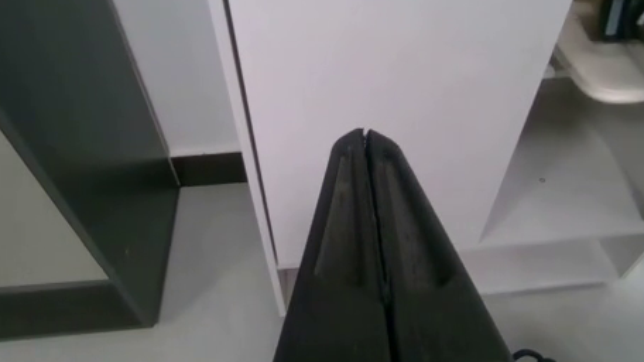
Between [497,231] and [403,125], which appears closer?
[403,125]

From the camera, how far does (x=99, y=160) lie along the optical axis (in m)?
0.536

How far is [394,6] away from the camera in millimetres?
322

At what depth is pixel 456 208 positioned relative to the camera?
0.515 metres

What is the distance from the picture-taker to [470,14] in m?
0.333

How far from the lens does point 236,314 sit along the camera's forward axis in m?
0.690

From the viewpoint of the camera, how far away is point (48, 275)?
1.790ft

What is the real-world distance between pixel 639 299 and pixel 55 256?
2.621ft

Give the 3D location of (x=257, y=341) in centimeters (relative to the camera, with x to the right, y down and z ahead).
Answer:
(-9.1, 22.8, 66.4)

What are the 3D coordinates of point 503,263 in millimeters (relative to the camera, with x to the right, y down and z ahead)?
(275, 125, 696)

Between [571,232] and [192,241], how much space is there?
57.0 cm

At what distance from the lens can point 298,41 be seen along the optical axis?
337 mm

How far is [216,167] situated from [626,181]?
646 millimetres

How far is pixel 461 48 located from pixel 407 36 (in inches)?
1.82

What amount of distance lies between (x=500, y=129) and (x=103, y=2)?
0.494 meters

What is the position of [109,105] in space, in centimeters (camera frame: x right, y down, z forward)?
(-26.4, -9.4, 57.1)

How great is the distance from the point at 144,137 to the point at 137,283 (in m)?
0.213

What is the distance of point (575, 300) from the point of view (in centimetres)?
68.9

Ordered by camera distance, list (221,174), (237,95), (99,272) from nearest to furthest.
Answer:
(237,95) < (99,272) < (221,174)

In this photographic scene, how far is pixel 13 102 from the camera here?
38.2cm

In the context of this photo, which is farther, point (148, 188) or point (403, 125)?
point (148, 188)

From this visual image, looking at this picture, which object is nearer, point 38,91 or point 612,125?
point 38,91

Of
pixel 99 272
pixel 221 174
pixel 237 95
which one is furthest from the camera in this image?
pixel 221 174
